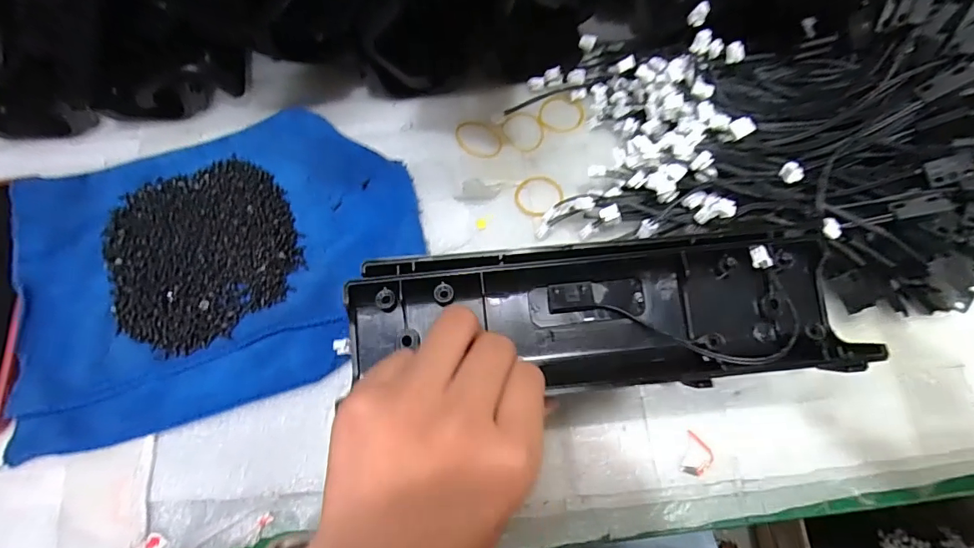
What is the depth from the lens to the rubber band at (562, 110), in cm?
33.6
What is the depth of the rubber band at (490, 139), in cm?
33.0
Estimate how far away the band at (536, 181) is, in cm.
31.7
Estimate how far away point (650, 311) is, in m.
0.231
